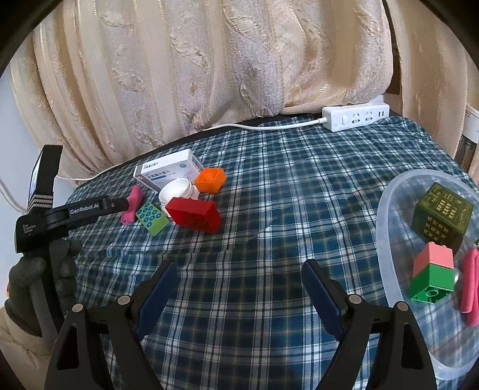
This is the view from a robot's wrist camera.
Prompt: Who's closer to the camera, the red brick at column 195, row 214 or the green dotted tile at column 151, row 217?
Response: red brick

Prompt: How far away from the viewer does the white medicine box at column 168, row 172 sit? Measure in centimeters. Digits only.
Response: 24.9

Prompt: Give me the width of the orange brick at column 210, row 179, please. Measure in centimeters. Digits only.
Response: 4.3

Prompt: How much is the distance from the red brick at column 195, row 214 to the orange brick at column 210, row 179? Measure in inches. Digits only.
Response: 2.8

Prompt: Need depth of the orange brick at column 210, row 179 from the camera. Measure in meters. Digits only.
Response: 0.244

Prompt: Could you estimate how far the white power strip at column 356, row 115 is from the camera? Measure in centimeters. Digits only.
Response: 27.5

